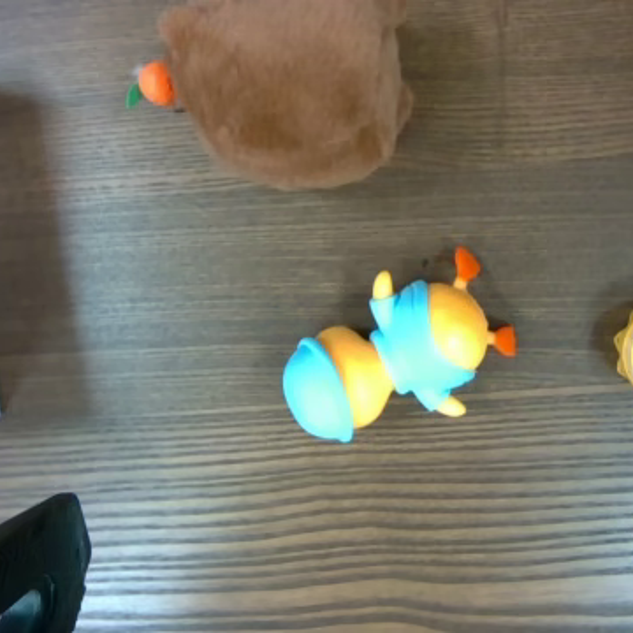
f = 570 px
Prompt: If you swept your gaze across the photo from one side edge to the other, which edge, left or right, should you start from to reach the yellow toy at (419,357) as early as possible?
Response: right

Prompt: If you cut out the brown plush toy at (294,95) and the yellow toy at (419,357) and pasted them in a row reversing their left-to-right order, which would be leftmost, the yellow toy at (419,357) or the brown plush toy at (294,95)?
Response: the yellow toy

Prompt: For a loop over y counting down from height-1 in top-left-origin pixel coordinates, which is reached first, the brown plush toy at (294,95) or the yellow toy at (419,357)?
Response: the yellow toy

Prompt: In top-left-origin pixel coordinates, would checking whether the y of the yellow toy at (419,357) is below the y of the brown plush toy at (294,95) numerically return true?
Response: no

